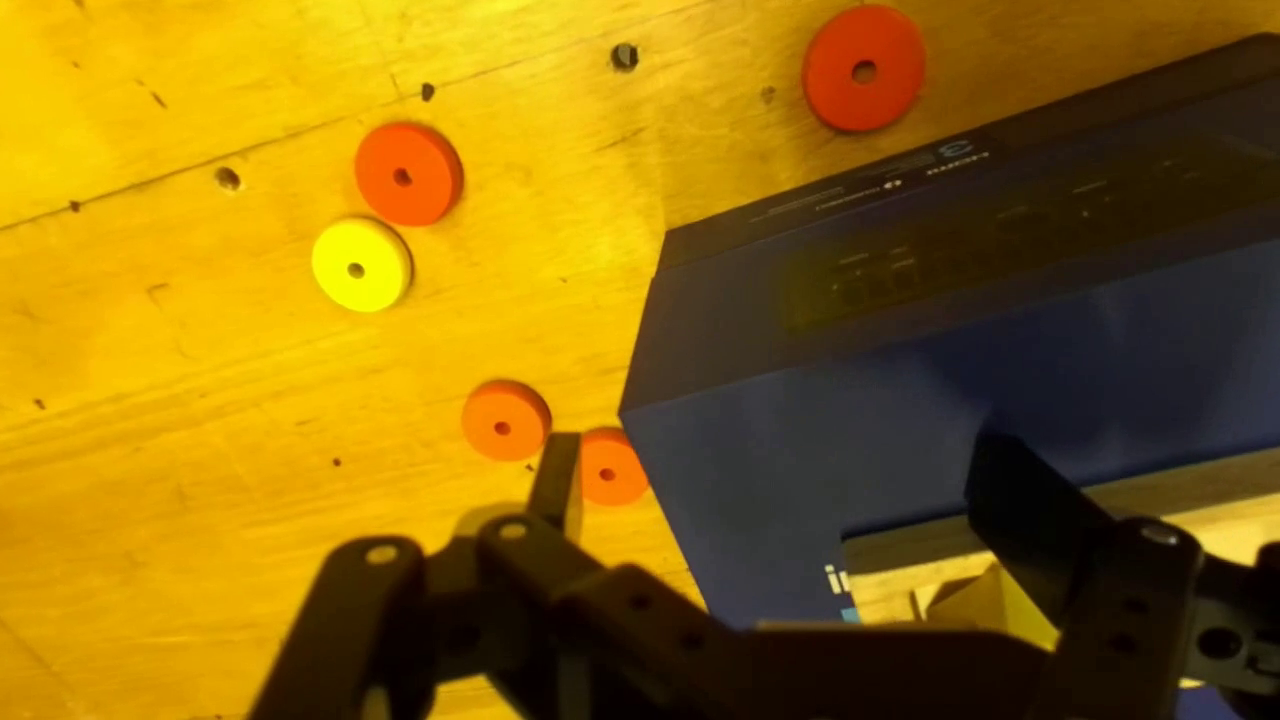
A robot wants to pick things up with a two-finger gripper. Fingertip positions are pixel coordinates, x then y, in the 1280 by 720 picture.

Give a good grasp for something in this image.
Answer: [[356, 100], [464, 238]]

